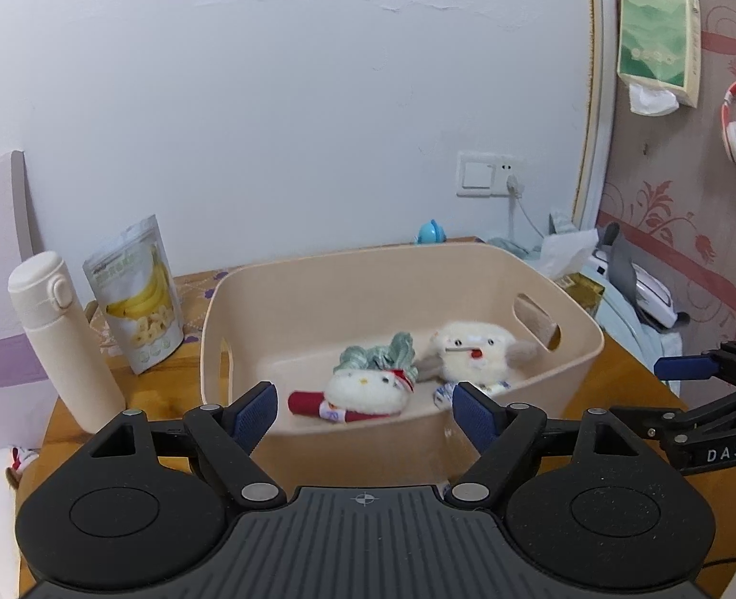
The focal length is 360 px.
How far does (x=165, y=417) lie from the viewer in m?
0.30

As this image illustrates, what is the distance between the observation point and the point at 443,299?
0.40 m

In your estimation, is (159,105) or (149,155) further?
(149,155)

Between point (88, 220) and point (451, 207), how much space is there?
67.2cm

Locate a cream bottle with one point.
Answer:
[56,343]

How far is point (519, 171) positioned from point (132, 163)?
0.75 meters

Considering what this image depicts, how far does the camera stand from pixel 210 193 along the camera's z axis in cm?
51.2

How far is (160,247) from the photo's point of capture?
381mm

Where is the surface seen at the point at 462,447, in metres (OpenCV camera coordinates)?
(0.063, 0.098, 0.218)

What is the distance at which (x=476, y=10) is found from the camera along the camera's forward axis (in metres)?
0.48

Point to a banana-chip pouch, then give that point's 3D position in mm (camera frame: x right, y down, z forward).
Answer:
[138,295], at (-255, -5, 338)

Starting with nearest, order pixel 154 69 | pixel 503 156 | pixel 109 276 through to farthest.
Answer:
1. pixel 109 276
2. pixel 154 69
3. pixel 503 156

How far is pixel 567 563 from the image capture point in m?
0.04

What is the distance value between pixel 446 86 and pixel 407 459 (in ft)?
1.98

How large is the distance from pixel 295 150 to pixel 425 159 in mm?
237

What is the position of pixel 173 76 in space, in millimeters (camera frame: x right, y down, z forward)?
(-287, -331, 396)

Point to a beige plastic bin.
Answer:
(463, 271)

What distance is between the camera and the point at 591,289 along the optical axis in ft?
1.35

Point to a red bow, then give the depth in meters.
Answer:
(403, 378), 0.290 meters

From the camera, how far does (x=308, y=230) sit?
0.61 metres

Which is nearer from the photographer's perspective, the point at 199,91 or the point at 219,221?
the point at 199,91
